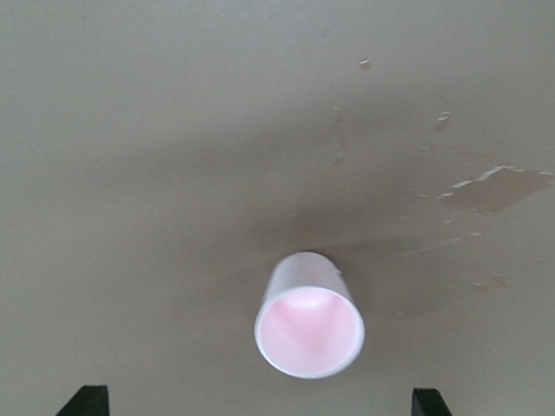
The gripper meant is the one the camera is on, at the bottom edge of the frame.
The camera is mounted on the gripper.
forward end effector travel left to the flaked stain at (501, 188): 26.0 centimetres
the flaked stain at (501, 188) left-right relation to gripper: right
